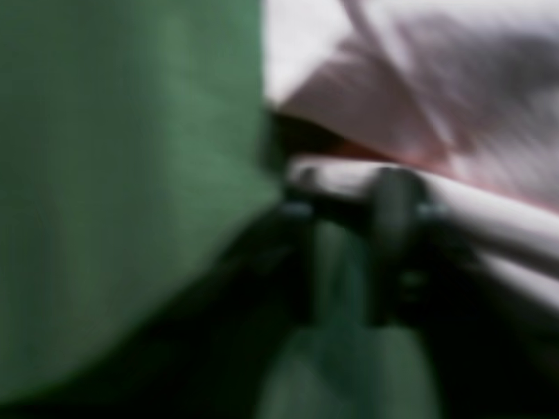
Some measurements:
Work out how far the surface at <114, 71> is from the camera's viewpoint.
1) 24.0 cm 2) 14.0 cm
2) 14.0 cm
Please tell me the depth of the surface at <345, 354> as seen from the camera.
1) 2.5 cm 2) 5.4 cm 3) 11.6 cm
3) 11.6 cm
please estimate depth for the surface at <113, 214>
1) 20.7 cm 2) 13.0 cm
2) 13.0 cm
